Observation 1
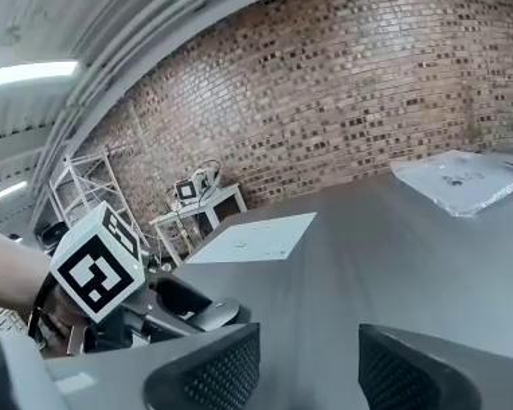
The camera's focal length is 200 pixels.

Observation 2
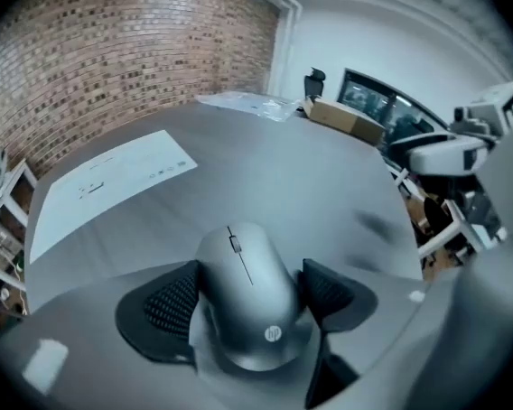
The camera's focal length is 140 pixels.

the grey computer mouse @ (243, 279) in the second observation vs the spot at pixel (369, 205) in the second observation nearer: The grey computer mouse @ (243, 279) in the second observation.
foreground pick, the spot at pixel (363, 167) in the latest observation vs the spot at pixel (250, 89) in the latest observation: The spot at pixel (363, 167) in the latest observation.
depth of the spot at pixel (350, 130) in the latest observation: 1.4 feet.
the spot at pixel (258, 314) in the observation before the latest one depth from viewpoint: 0.8 feet.
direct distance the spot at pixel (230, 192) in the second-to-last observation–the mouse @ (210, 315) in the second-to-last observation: 6.1 feet.
